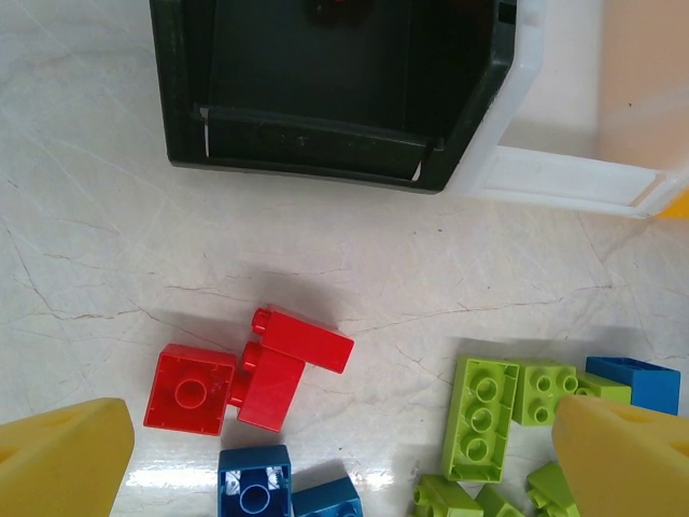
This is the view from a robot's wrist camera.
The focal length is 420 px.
If a tape measure were stretched from the square red plastic brick located at column 190, row 392 to the blue brick located at column 654, row 382, which way would it unroll in the image, left or right?
=> Right
Does moving the blue brick located at column 654, row 382 rightward, as the camera sees it, eat into the gap between it and the square red plastic brick located at column 190, row 392?
=> No
